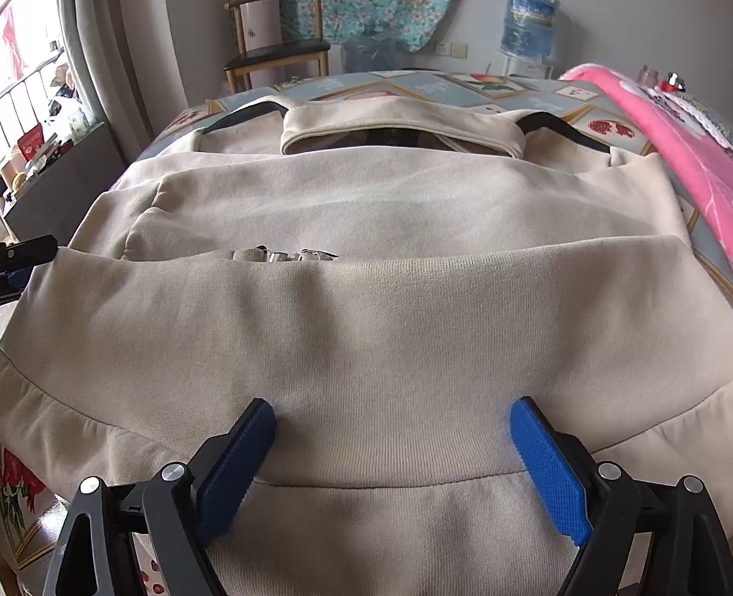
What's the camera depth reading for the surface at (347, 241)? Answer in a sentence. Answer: Looking through the camera, the surface at (347, 241) is about 16.2 cm away.
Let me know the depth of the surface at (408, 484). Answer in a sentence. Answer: Along the camera's viewing axis, the surface at (408, 484) is 9.5 cm out.
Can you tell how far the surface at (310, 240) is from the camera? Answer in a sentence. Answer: The picture puts the surface at (310, 240) at a depth of 16.6 cm.
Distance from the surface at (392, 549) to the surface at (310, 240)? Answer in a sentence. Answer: The straight-line distance between the surface at (310, 240) and the surface at (392, 549) is 14.2 cm.
